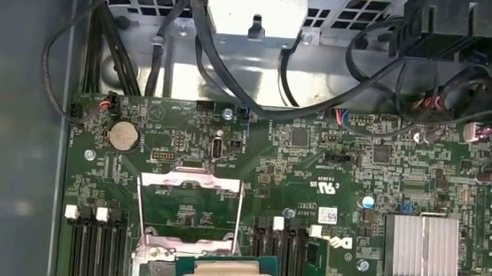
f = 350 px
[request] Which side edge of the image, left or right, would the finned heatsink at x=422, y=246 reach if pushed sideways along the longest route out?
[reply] Left
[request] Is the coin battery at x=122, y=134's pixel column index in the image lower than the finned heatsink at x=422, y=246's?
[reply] Yes
